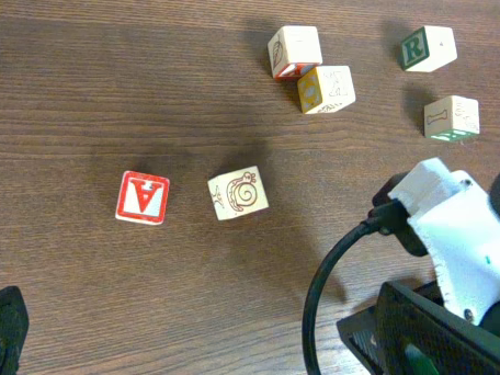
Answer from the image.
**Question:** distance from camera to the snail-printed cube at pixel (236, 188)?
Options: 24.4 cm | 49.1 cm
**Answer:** 24.4 cm

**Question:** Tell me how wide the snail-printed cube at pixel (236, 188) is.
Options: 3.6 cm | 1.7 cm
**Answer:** 3.6 cm

